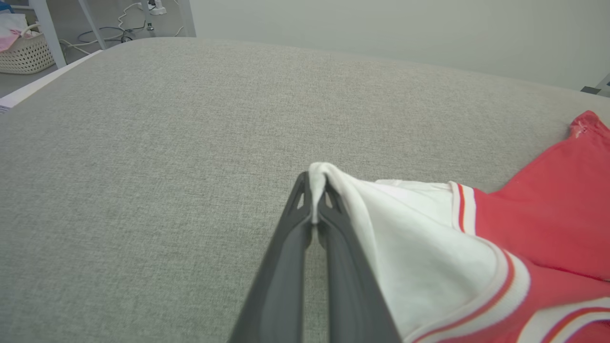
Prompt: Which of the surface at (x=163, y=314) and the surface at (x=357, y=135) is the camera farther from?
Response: The surface at (x=357, y=135)

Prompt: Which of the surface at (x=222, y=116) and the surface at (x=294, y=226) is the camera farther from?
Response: The surface at (x=222, y=116)

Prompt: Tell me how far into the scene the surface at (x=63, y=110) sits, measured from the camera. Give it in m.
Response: 0.224 m

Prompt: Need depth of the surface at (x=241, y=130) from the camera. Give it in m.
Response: 0.215 m

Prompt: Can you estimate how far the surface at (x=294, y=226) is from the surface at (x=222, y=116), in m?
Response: 0.183 m

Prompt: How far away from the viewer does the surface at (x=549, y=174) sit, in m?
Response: 0.207 m

